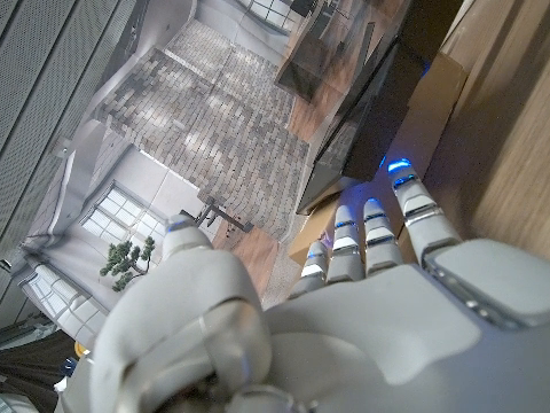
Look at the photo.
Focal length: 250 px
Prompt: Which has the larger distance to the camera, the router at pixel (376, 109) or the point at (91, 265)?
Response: the point at (91, 265)

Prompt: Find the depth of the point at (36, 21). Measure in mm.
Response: 1219mm

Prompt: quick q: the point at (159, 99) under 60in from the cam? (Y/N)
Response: Y

